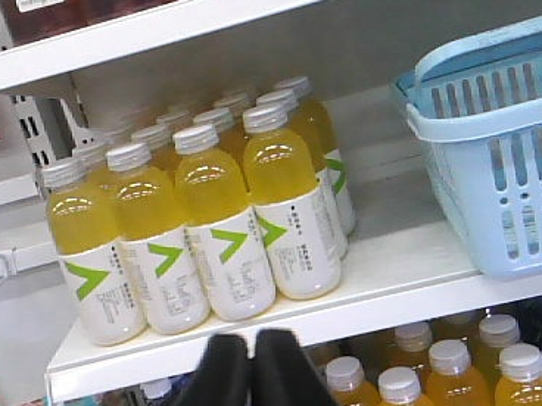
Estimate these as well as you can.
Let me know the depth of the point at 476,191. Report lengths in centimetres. 59.5cm
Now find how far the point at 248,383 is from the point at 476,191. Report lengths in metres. 0.526m
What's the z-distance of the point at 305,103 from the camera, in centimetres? 76.7cm
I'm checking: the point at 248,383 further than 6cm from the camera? Yes
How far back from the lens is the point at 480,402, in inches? 29.0in
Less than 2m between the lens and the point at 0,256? Yes
